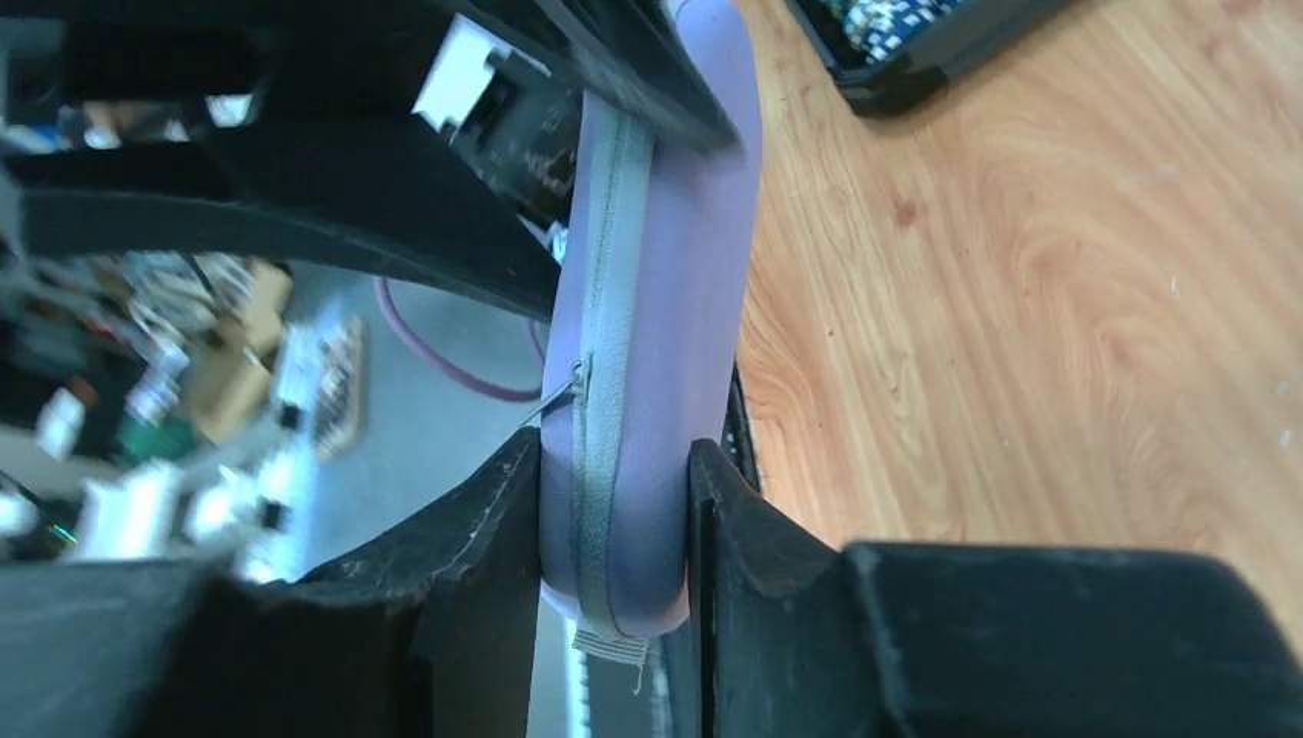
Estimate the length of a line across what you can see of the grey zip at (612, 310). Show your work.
True size ≈ 10.1 cm
Endpoints: (599, 635), (620, 113)
Apparent size = sqrt((620 - 599)^2 + (635 - 113)^2) = 522 px
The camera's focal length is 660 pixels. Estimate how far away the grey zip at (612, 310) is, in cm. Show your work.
Distance = focal length * true size / apparent size = 660 * 10.1 / 522 = 12.8 cm
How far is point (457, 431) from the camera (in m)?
0.536
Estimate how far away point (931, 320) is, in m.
0.324
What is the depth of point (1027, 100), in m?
0.334
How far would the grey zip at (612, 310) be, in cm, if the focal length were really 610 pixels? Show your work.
Distance = focal length * true size / apparent size = 610 * 10.1 / 522 = 11.8 cm
